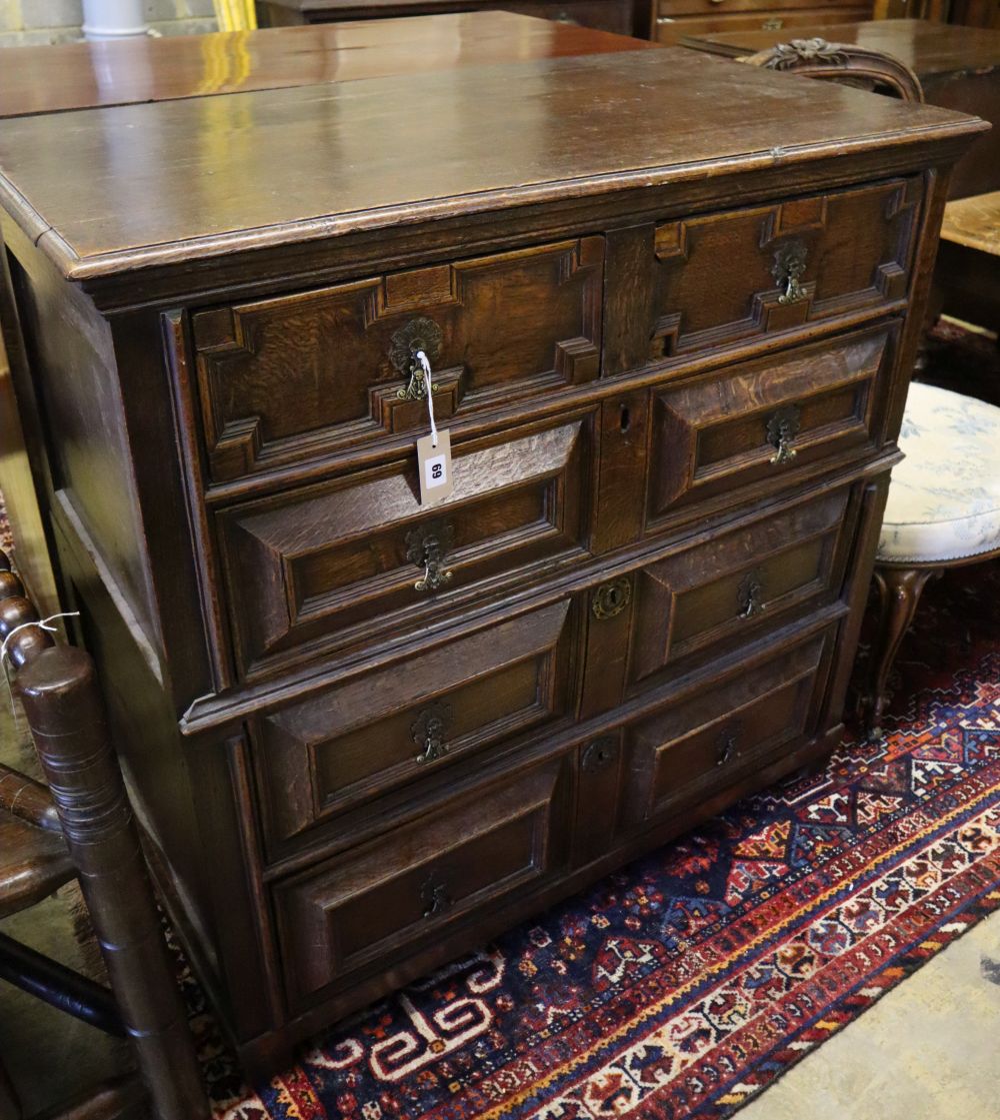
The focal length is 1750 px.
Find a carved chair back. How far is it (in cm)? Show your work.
Pixel: (841, 66)
Edges: (740, 59), (919, 82)
Span in the image = √((919 − 740)² + (82 − 59)²) = 180 px
Real span ≈ 23.4 cm
Depth = focal length × real span / span in the image = 1750 × 23.4 / 180 = 227.5 cm
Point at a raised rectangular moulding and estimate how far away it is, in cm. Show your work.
Pixel: (377, 342)
Edges: (202, 406), (602, 295)
Span in the image = √((602 − 202)² + (406 − 295)²) = 415 px
Real span ≈ 36.1 cm
Depth = focal length × real span / span in the image = 1750 × 36.1 / 415 = 152.2 cm
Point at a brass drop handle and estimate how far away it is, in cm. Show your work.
Pixel: (408, 358)
Edges: (409, 400), (419, 316)
Span in the image = √((419 − 409)² + (400 − 316)²) = 85 px
Real span ≈ 7.4 cm
Depth = focal length × real span / span in the image = 1750 × 7.4 / 85 = 152.4 cm
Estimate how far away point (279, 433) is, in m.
1.499
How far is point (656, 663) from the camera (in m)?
1.936
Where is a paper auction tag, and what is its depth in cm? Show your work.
Pixel: (435, 468)
Edges: (433, 505), (436, 432)
Span in the image = √((436 − 433)² + (505 − 432)²) = 73 px
Real span ≈ 6.6 cm
Depth = focal length × real span / span in the image = 1750 × 6.6 / 73 = 158.2 cm
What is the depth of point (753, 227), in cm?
171.0
